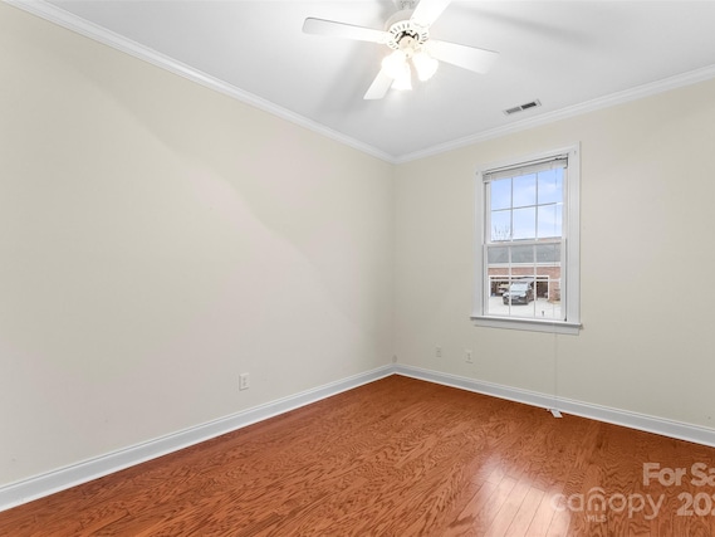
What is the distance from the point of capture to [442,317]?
151 inches

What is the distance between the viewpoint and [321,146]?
3465 millimetres

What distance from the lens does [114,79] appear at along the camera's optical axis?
7.29 feet

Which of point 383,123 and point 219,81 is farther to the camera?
point 383,123

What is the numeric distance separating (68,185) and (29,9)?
3.07 ft

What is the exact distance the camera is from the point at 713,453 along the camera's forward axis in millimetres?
2205

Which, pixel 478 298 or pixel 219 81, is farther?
pixel 478 298

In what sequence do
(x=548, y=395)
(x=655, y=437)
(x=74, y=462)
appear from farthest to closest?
(x=548, y=395) > (x=655, y=437) > (x=74, y=462)

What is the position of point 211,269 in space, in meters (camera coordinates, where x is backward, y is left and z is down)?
(-2.66, 1.10, 0.01)

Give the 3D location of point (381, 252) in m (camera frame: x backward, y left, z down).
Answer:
(-4.13, -0.30, -0.20)

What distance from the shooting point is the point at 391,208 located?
4.28 meters

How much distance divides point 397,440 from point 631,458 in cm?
153

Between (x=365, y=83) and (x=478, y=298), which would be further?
(x=478, y=298)

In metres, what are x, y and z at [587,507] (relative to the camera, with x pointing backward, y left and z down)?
(-1.73, -1.19, 1.24)

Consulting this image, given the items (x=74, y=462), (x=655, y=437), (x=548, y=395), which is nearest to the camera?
(x=74, y=462)

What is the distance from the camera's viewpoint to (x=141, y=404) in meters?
2.31

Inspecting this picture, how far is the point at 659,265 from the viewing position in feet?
8.28

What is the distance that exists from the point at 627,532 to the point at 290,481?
68.0 inches

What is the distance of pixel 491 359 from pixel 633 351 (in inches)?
46.3

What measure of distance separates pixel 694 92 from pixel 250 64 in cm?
322

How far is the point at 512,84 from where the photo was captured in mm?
2606

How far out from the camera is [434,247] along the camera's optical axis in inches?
154

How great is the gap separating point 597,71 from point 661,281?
163 cm
